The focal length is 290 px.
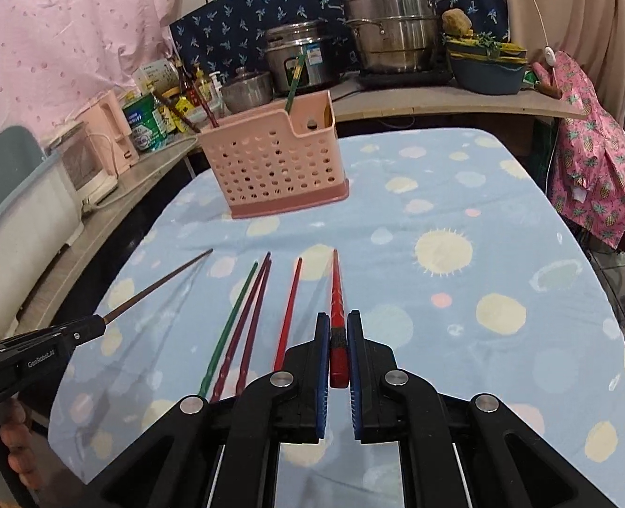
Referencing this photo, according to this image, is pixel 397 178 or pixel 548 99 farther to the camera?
pixel 548 99

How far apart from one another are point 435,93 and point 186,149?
660 mm

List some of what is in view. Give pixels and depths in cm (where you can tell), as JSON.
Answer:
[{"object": "light blue dotted cloth", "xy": [456, 263], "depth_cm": 26.5}, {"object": "pink perforated holder", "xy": [276, 159], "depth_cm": 36.6}, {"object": "green chopstick", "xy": [228, 324], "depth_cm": 28.7}, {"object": "red chopstick", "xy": [337, 291]}]

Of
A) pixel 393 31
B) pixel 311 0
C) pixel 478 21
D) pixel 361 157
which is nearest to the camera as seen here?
pixel 361 157

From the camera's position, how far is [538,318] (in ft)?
0.630

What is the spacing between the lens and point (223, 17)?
0.901 m

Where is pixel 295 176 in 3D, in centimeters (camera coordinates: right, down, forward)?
(-2.4, -10.4, 38.2)

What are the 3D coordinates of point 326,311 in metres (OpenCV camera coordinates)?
(0.012, 0.054, 0.271)

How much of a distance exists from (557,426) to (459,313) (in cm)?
13.4

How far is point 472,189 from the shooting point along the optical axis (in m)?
0.342

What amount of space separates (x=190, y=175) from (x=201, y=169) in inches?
3.18

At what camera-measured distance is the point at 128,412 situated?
0.232m

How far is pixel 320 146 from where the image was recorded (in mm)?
353

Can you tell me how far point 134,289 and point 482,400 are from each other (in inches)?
17.86

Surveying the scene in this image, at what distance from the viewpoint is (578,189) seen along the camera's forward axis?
560 mm

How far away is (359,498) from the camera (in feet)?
0.468

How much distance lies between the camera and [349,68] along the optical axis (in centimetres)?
104.5

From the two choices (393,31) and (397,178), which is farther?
(393,31)
